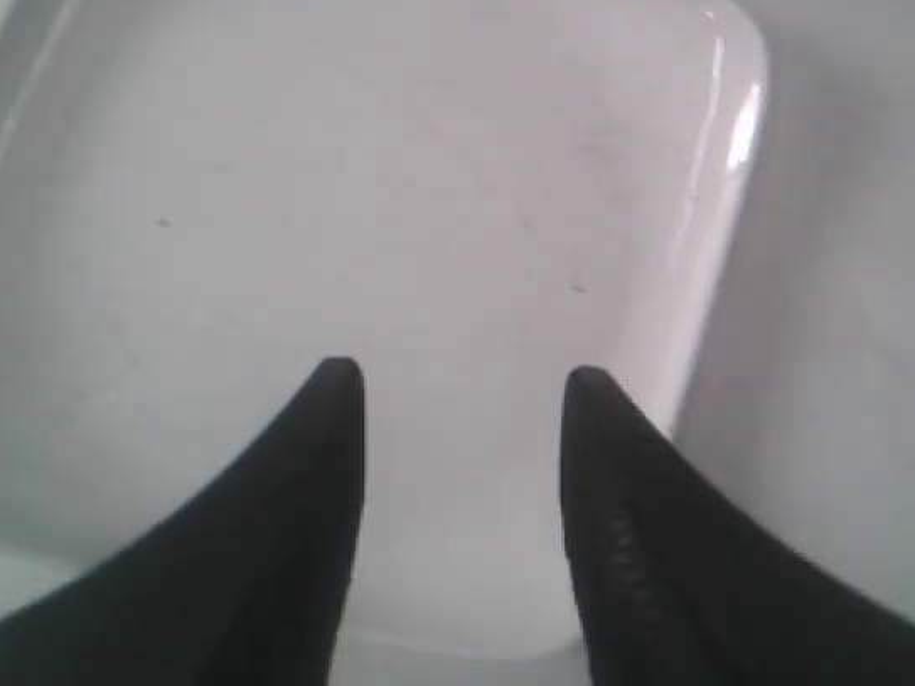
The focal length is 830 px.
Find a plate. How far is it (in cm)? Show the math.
Position in the image: (366, 132)
Edges: (5, 143), (693, 349)
Apparent size = √((693 − 5)² + (349 − 143)²) = 718 px
Physical size ≈ 23.9 cm
Distance = focal length × physical size ÷ apparent size = 830 × 23.9 ÷ 718 = 27.6 cm
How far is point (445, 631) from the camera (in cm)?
26.5
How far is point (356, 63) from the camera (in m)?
0.29
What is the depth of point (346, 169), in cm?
28.4
